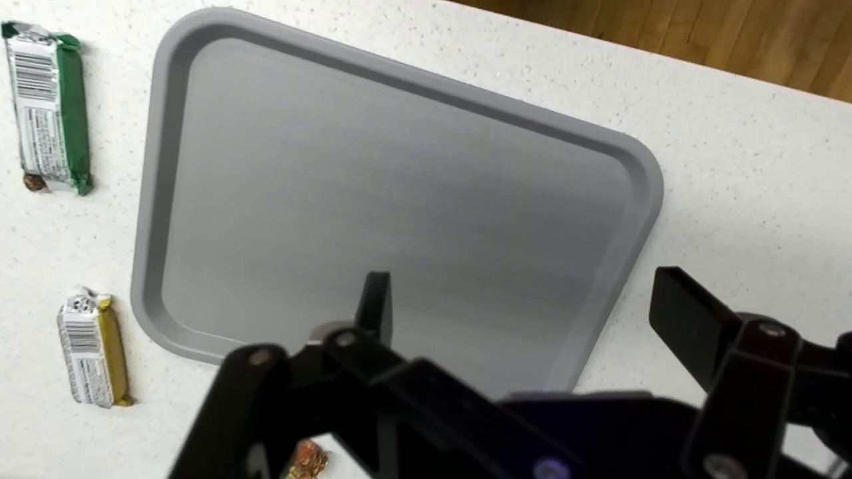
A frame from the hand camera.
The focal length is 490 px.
> From where this photo was taken, how far away is the green-and-white bar seen at 50,110?
Roughly 36.2 cm
> length the yellow-and-white bar seen at 94,350 please
Roughly 11.5 cm
